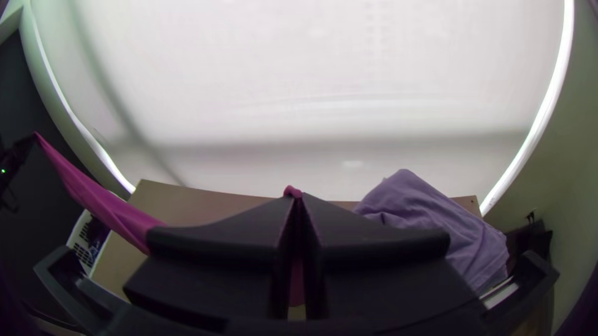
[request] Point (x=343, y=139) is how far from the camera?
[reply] about 19.1 in
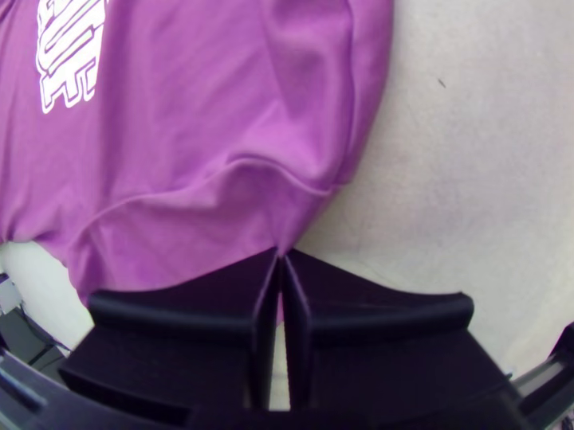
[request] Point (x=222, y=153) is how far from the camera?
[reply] about 4.0 in
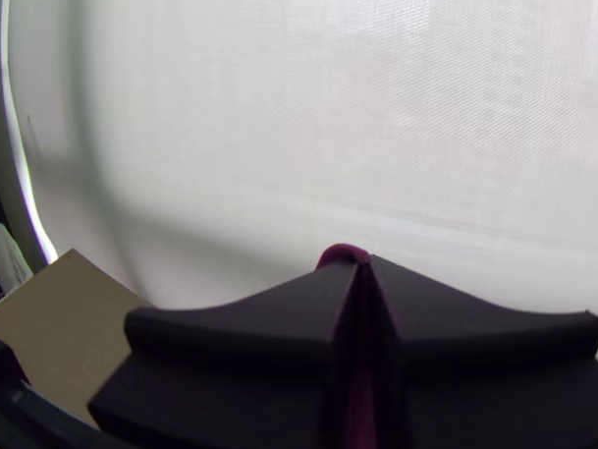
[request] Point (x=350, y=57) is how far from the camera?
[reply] about 11.4 in
